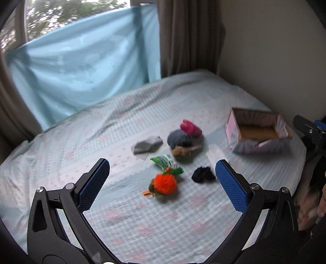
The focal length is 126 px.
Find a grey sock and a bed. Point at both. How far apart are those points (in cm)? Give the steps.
Grey sock: pixel (147, 144), depth ≈ 48.5 cm
Bed: pixel (102, 130), depth ≈ 58.4 cm
Offset across the image ≈ 25.2 cm
Depth offset = 58.4 - 48.5 = 9.9 cm
Distance = sqrt(offset across the image^2 + depth offset^2) = sqrt(25.2^2 + 9.9^2) = 27.1 cm
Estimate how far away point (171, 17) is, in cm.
62.8
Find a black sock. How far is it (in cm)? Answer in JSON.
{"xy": [202, 174], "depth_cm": 38.9}
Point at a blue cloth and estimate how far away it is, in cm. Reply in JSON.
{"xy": [81, 61], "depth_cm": 69.1}
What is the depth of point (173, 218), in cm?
30.9
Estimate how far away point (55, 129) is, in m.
0.60
